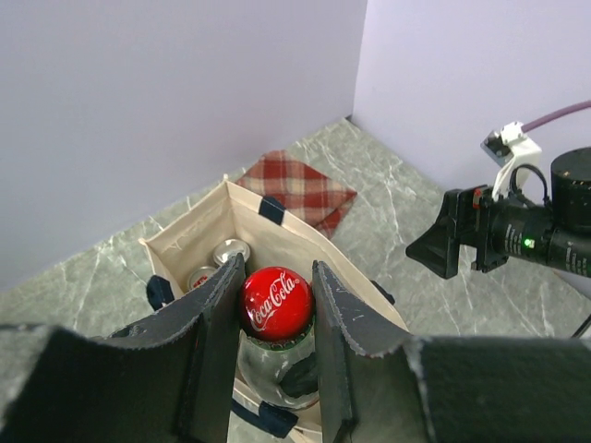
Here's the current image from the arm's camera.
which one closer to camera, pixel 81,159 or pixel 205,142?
pixel 81,159

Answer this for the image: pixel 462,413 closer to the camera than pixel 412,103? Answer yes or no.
yes

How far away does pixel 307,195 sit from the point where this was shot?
approx. 79 cm

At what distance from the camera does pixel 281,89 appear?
approx. 79 cm

